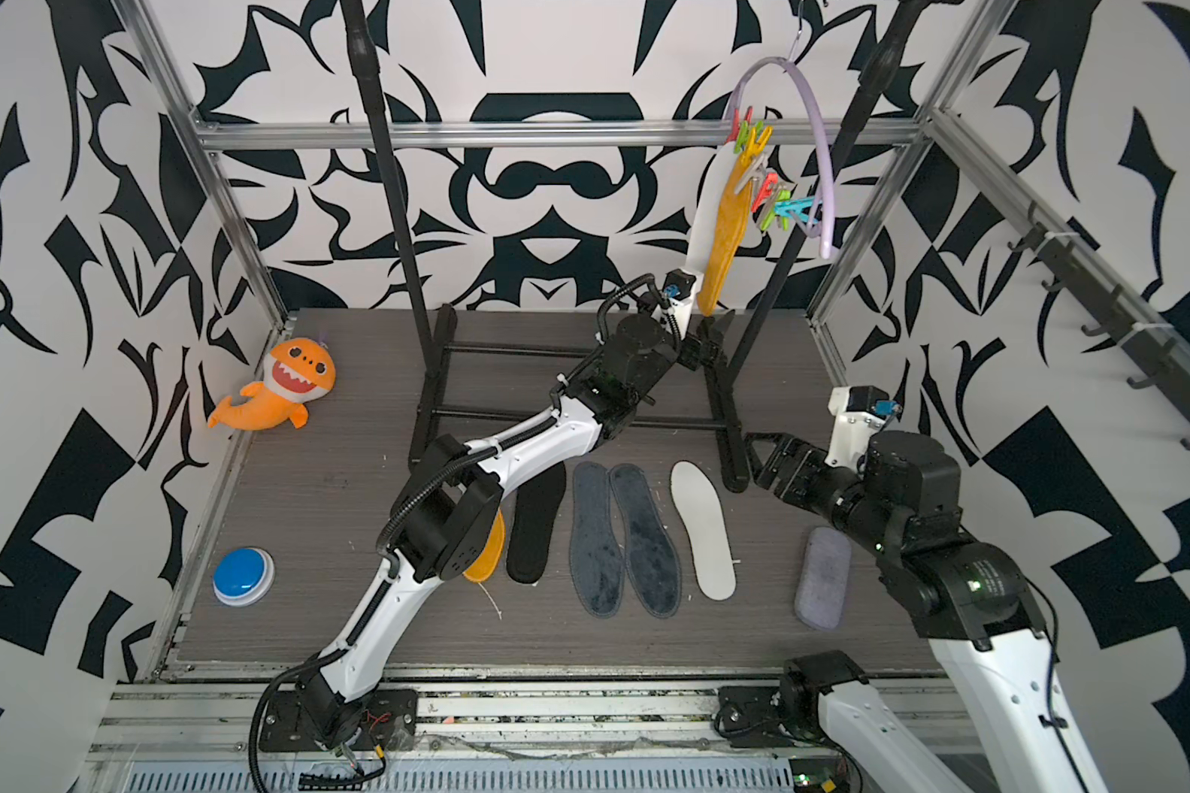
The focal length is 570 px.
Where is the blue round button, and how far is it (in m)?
(246, 573), 0.863 m
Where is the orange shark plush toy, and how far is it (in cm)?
(295, 370), 102.5 cm
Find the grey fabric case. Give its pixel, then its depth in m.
(824, 584), 0.837 m
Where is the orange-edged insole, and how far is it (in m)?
(697, 497), 0.960 m
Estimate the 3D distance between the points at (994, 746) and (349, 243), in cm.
111.8
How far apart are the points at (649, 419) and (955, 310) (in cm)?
52.4
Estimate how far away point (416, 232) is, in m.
1.122
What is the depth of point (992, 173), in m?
0.790
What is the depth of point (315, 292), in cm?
123.1
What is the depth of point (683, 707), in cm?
77.3
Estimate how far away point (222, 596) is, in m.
0.847
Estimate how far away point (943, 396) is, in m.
0.917
